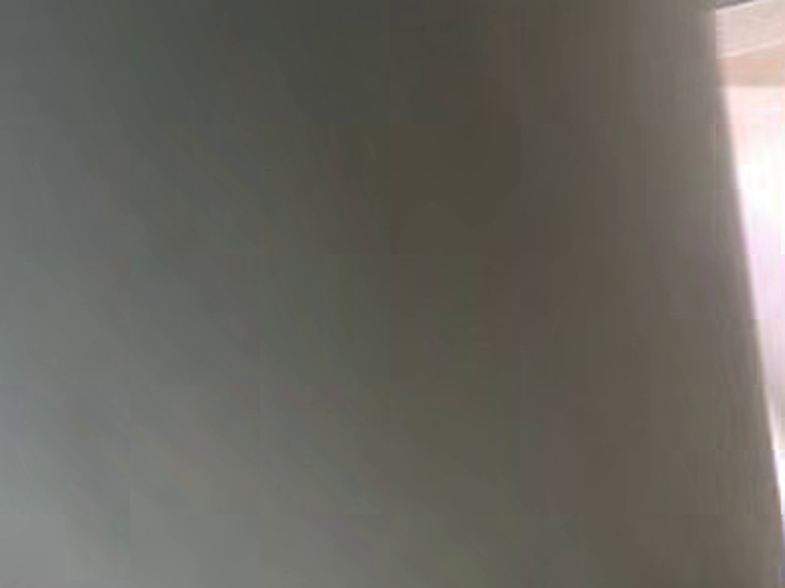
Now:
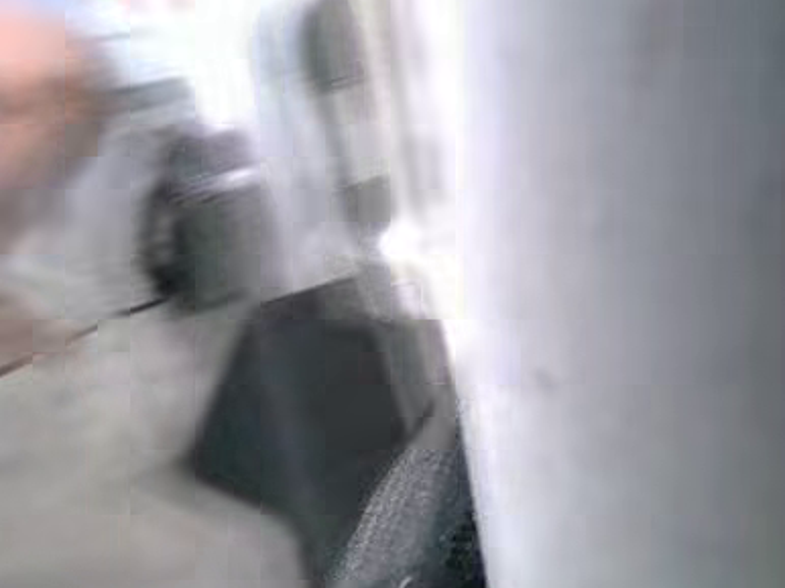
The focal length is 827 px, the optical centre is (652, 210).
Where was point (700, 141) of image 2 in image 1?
out of view
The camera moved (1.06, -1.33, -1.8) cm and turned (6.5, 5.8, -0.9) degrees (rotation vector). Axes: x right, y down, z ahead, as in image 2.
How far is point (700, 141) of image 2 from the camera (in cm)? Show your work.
Match in image 1: out of view, so can't triangulate
Depth by eye ≈ 4.7 cm
